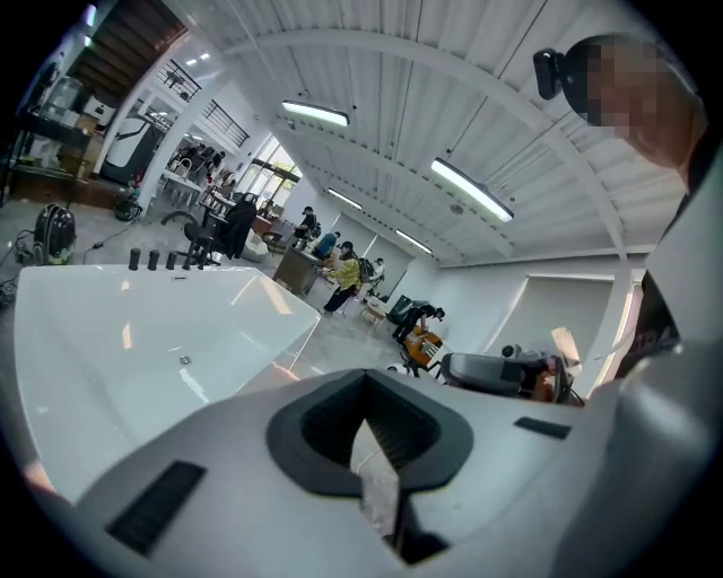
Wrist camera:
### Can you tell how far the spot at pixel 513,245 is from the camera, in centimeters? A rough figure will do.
Roughly 239 cm from the viewpoint.

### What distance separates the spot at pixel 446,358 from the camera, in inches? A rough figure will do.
Looks like 6 in.

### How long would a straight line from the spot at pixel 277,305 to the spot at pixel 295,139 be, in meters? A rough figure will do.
Best guess: 4.18 m.

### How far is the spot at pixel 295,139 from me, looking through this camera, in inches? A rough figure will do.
Around 123 in.

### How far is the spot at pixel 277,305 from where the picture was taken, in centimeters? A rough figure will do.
I'd say 124 cm.

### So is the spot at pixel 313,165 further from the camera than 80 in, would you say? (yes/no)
Yes

